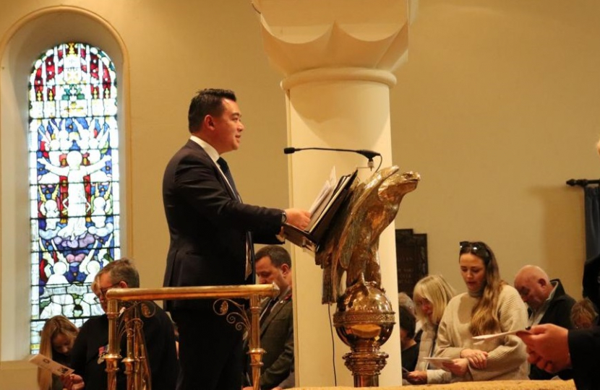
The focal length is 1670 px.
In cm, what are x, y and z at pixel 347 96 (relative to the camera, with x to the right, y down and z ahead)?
(21, -44, 745)

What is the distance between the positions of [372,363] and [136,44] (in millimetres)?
10670

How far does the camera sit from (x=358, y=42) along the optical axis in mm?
7350

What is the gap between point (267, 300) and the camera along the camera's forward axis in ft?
29.5

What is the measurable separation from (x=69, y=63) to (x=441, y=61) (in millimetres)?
3895

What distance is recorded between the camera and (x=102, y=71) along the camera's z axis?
1701cm

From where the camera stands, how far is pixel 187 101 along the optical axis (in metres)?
15.8

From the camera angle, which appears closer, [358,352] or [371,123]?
[358,352]

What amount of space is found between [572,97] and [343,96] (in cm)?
856

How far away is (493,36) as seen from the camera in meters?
15.9

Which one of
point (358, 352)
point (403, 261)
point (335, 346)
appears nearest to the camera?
point (358, 352)

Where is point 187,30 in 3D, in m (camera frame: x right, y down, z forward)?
(-1.08, -1.58, 16.06)

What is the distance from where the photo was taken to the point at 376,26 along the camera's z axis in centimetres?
738

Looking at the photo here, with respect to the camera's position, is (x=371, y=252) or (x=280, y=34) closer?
(x=371, y=252)

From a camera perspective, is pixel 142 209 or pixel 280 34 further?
pixel 142 209

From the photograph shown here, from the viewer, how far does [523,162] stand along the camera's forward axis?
614 inches

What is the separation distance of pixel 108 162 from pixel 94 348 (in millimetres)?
8848

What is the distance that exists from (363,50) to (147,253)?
831 cm

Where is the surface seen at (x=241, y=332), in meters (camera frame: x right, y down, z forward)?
(-0.23, 0.53, 6.45)

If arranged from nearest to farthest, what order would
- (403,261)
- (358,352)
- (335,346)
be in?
(358,352) → (335,346) → (403,261)

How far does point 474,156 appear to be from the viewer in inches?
616

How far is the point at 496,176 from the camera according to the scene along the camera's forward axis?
15576mm

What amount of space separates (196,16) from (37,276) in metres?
2.99
